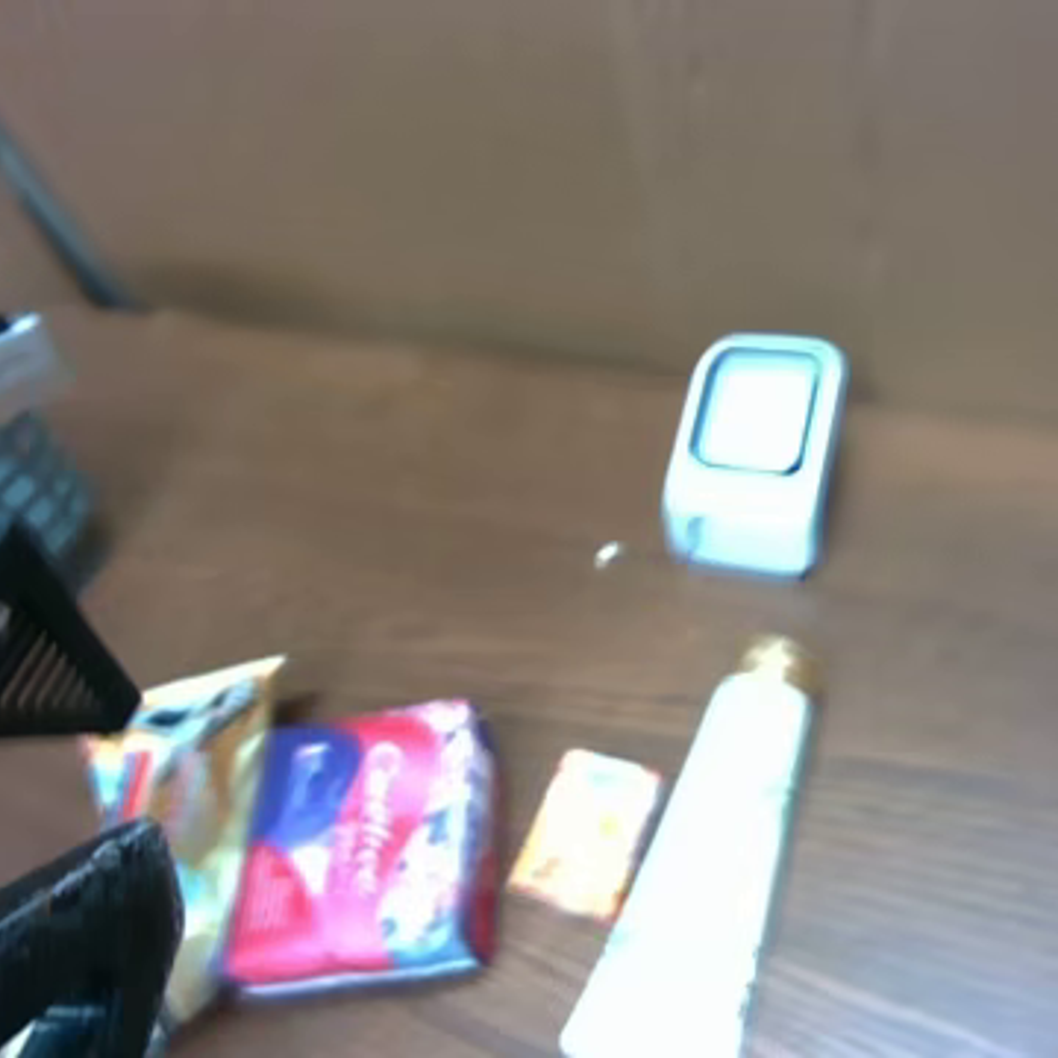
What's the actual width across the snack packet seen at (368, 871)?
0.119 m

